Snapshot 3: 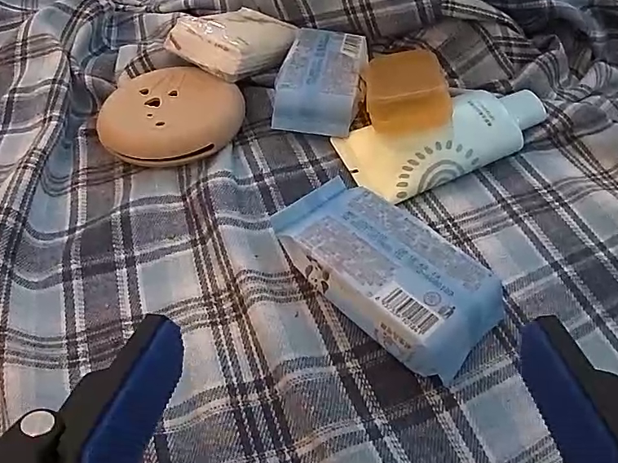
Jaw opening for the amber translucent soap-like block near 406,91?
Maybe 41 mm.
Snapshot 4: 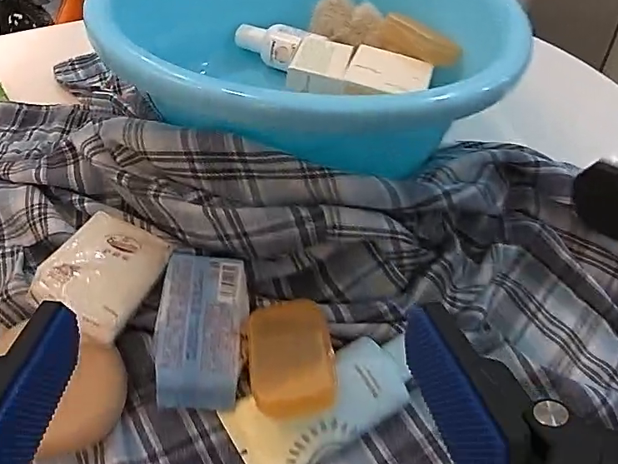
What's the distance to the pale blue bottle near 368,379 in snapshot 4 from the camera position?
It's about 236 mm away.
